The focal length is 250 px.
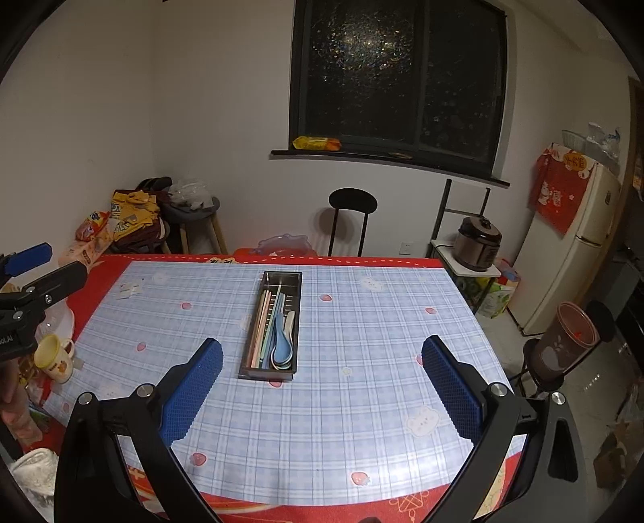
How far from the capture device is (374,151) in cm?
129.1

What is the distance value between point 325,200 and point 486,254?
1.001 m

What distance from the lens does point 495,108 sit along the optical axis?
3.720 ft

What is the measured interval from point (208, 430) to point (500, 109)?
2159 millimetres

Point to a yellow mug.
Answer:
(54, 358)

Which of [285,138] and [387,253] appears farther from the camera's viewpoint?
[387,253]

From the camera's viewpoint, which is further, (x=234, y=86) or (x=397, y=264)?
(x=234, y=86)

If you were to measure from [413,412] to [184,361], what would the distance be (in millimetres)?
459

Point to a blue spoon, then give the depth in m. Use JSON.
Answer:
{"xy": [281, 347], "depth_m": 0.451}

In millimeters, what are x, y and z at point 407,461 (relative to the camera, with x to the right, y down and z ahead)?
(142, 316, 294)

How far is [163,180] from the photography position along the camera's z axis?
1107mm

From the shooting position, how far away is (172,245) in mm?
1146

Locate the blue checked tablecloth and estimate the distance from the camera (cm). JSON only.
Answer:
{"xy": [362, 350], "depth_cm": 49.0}

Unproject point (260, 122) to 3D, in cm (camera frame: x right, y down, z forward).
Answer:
(-32.2, -77.7, 113.0)

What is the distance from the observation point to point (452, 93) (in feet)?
3.656

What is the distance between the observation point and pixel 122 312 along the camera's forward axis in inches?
19.86

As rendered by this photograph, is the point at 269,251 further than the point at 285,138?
Yes

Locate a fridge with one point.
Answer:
[572, 250]

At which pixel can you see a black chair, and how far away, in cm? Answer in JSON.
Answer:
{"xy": [353, 200], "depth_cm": 121.9}

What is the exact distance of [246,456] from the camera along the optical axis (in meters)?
0.297

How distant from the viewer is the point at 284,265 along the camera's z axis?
72.0cm

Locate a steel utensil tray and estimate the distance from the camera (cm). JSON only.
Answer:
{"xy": [273, 328], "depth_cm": 52.0}

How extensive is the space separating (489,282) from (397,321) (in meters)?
1.244
